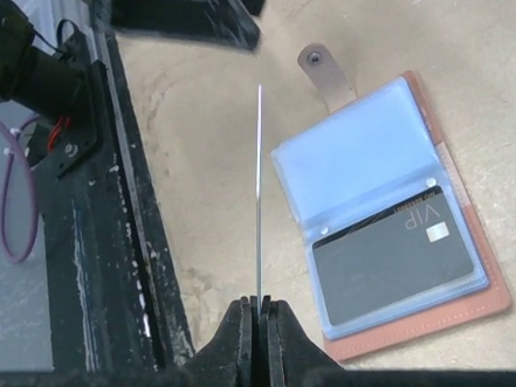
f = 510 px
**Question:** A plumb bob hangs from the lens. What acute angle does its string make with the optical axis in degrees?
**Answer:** 42°

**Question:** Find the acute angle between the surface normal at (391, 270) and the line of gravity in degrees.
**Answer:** 1°

